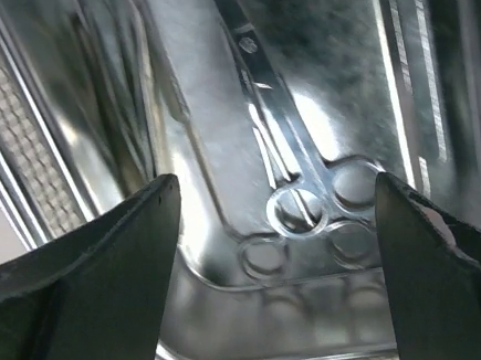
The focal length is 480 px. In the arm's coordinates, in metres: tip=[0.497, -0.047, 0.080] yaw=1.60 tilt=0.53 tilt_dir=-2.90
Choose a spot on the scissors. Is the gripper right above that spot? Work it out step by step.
Scissors: pixel (307, 190)
Where the gripper would land: (292, 120)
Error right in the picture ≈ 0.007 m
Error up in the picture ≈ -0.034 m
Picture right, in the arm's axes = (cos(yaw), sin(yaw)) = (cos(1.60), sin(1.60)) = (-0.029, 1.000)
Picture up, in the arm's axes = (-sin(yaw), cos(yaw)) = (-1.000, -0.029)
Move = error right * picture right + error up * picture up = 0.007 * (-0.029, 1.000) + (-0.034) * (-1.000, -0.029) = (0.034, 0.008) m
Target = tip + move = (0.497, -0.047) + (0.034, 0.008) = (0.531, -0.039) m
Distance to move = sqrt(0.034^2 + 0.008^2) = 0.035 m
Lined up (within 0.02 m)? 0.035 >= 0.02, so no
